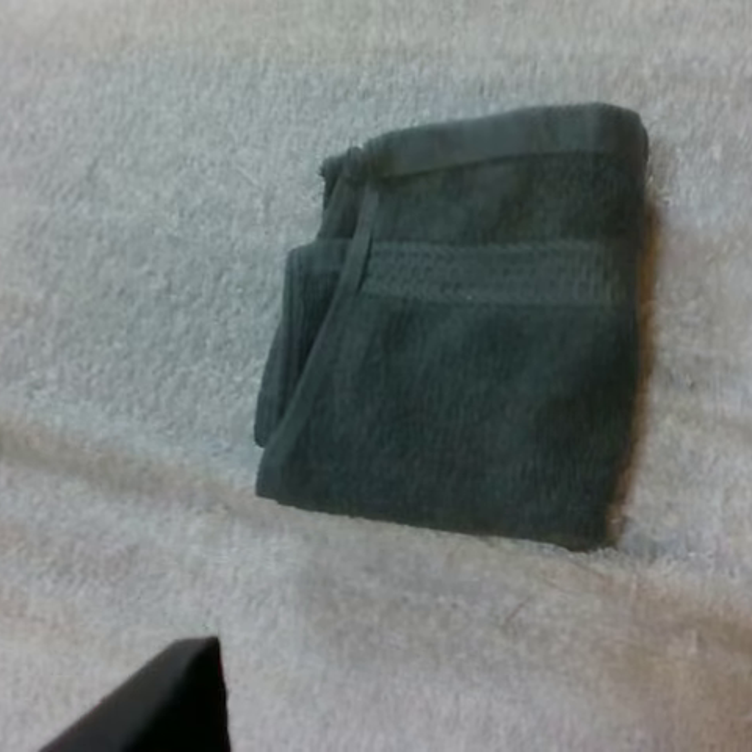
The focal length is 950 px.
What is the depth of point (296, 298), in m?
0.40
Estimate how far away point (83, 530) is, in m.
0.41
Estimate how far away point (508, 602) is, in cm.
35.6
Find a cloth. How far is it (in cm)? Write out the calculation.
Location: (450, 384)
Edges: (428, 525), (488, 117)
Span in pixels = √((488 - 428)² + (525 - 117)²) = 412 px
Physical span ≈ 16.6 cm
Distance from the camera = focal length · physical span / span in pixels = 950 · 16.6 / 412 = 38.3 cm
